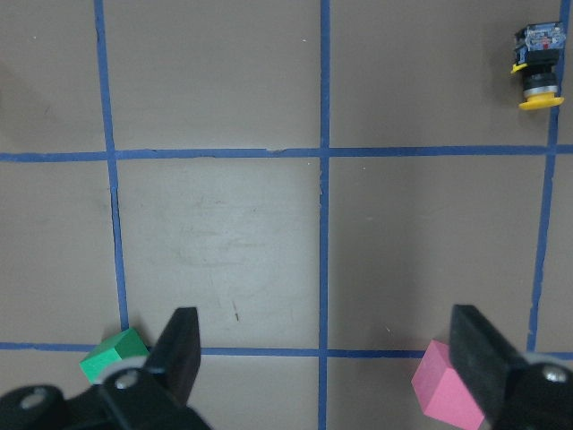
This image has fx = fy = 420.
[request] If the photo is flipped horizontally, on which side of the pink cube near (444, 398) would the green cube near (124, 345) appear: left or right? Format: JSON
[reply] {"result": "right"}
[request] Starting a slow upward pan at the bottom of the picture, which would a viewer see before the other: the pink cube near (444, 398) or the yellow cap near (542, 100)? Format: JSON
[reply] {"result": "the pink cube"}
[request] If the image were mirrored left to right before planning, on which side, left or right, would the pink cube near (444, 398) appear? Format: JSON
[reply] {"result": "left"}
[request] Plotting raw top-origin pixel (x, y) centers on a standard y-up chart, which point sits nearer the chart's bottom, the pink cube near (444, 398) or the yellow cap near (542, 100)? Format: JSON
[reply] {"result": "the yellow cap"}
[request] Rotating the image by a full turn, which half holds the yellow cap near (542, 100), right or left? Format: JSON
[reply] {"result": "right"}
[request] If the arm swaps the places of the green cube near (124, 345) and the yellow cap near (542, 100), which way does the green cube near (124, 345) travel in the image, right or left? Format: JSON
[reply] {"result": "right"}
